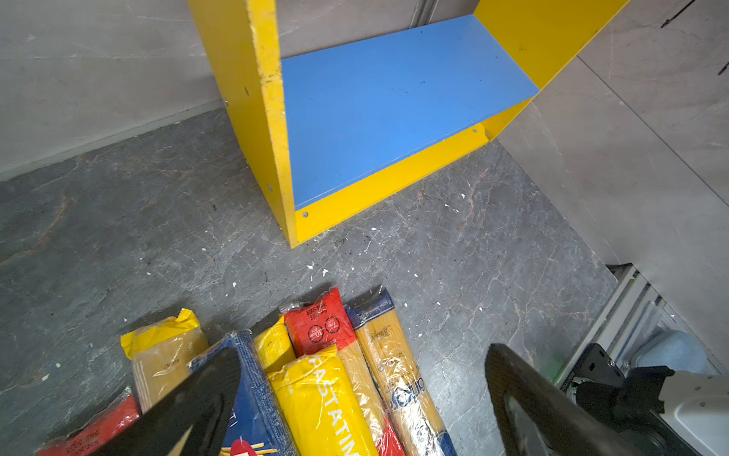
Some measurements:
| the blue-ended pack at column 259, row 431 offset left or right of the gripper (centimetres; use signs: + is right) | -11.0 |
| forward distance from the jaw tips along the tool axis to the blue-ended pack at column 259, row 431 (centimetres) | 8.7 |
| approach-axis distance from the gripper tips to the yellow Pastatime bag at column 312, row 387 (centimetres) | 12.8 |
| lateral correction for the yellow Pastatime bag at column 312, row 387 | left |
